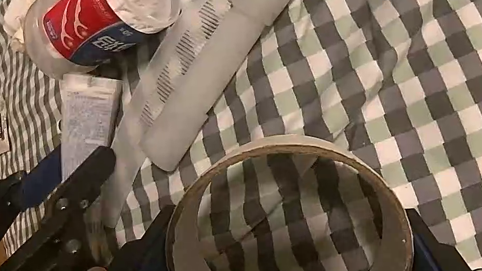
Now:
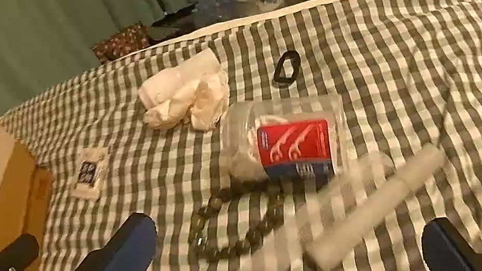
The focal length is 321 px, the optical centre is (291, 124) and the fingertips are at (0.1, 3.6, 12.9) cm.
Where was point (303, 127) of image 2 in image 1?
out of view
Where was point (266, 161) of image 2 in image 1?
[65, 51]
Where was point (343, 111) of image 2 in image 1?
out of view
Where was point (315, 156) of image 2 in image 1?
[102, 24]
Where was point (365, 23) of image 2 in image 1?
out of view
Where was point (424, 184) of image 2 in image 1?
[287, 8]
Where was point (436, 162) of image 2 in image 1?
out of view
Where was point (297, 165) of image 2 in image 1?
[94, 43]
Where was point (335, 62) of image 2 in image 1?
out of view
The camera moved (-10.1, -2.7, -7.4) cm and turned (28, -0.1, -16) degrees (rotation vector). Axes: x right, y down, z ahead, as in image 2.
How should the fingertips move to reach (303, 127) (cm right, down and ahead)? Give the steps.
In image 1: out of view, so can't triangulate
Depth ≈ 21.8 cm
Right of the camera = (x − centre x) × depth / focal length = (303 − 291) × 21.8 / 321 = 0.8 cm
Down from the camera = (y − centre y) × depth / focal length = (127 − 124) × 21.8 / 321 = 0.2 cm
Offset = (right, down, depth) − fingertips = (0.8, 0.2, 21.8) − (0.1, 3.6, 12.9) = (0.7, -3.4, 8.9) cm
Would closing now pinch that exact spot? no
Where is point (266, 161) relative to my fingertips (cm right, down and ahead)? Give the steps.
In image 1: (65, 51)
Lens distortion: too large to triangulate
Depth ≈ 22.6 cm
Right of the camera = (x − centre x) × depth / focal length = (266 − 291) × 22.6 / 321 = -1.8 cm
Down from the camera = (y − centre y) × depth / focal length = (161 − 124) × 22.6 / 321 = 2.6 cm
Offset = (right, down, depth) − fingertips = (-1.8, 2.6, 22.6) − (0.1, 3.6, 12.9) = (-1.9, -1.0, 9.7) cm
Would closing now pinch that exact spot? no
